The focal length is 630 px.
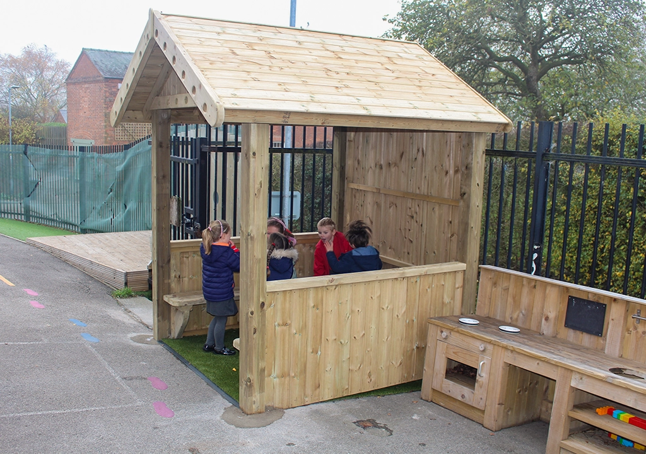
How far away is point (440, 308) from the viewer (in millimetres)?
6301

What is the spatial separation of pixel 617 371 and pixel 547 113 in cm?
1637

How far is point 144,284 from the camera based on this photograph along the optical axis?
931 cm

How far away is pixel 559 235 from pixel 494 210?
3.31m

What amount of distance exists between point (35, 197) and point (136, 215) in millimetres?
4435

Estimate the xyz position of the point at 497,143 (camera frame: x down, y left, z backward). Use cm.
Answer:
(-187, -390, -1403)

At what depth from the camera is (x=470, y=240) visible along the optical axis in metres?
6.30

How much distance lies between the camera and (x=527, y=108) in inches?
765

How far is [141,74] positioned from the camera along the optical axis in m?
6.18

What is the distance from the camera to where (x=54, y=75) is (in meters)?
63.5

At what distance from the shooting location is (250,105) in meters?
4.70

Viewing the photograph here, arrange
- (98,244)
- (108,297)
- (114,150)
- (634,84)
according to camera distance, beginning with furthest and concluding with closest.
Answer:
(634,84), (114,150), (98,244), (108,297)

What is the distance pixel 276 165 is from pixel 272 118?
1319 cm

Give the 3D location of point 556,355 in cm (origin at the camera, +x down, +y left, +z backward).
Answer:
(100, -182, -488)

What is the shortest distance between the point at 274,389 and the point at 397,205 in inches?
118

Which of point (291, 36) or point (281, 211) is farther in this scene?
point (281, 211)

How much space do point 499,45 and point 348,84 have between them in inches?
644

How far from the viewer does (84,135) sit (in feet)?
142

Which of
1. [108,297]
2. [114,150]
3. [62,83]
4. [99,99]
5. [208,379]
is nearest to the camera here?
[208,379]

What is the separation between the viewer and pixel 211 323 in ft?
22.5

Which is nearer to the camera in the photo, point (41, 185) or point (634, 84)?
point (41, 185)

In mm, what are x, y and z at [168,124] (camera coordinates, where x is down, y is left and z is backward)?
(-1131, 1701, -6926)

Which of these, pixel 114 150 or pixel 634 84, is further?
pixel 634 84
